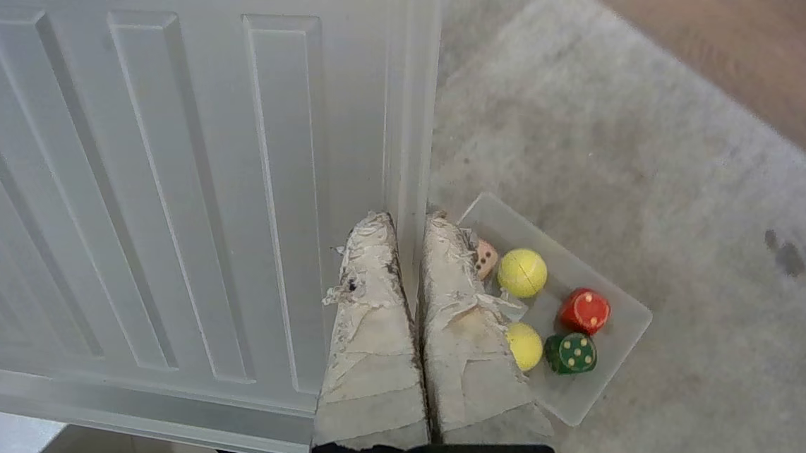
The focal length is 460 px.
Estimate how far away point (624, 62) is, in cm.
72.4
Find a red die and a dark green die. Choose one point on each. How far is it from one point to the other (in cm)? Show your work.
Red die: pixel (583, 312), depth ≈ 57.5 cm
Dark green die: pixel (571, 353), depth ≈ 56.2 cm
Gap in the image plane ≈ 5.4 cm
Depth gap = 57.5 - 56.2 = 1.3 cm
Straight-line distance = sqrt(gap in the image plane^2 + depth gap^2) = sqrt(5.4^2 + 1.3^2) = 5.6 cm
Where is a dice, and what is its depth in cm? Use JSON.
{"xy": [489, 256], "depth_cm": 59.5}
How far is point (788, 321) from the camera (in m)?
0.621
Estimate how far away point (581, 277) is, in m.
0.584
